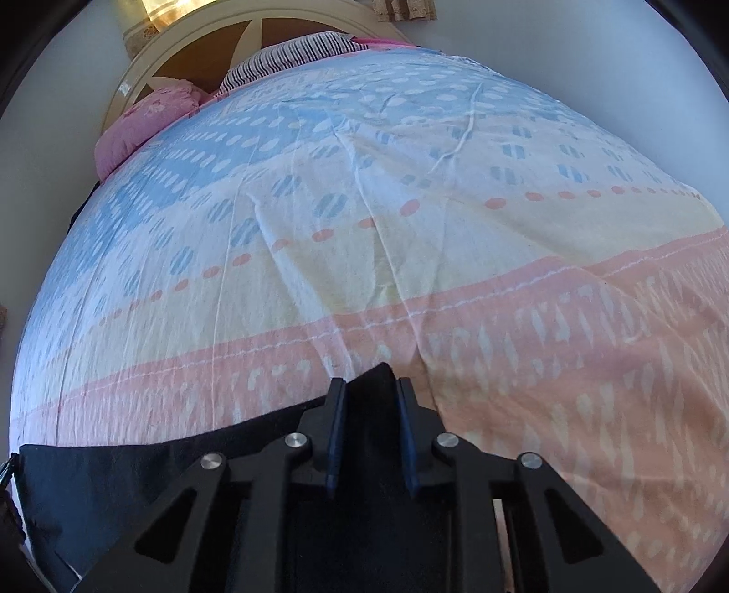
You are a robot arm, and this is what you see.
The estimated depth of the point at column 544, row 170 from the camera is 17.6 cm.
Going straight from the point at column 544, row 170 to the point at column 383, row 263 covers 16.7 cm.
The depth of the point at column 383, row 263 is 15.4 cm.
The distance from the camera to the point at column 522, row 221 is 15.0 cm.
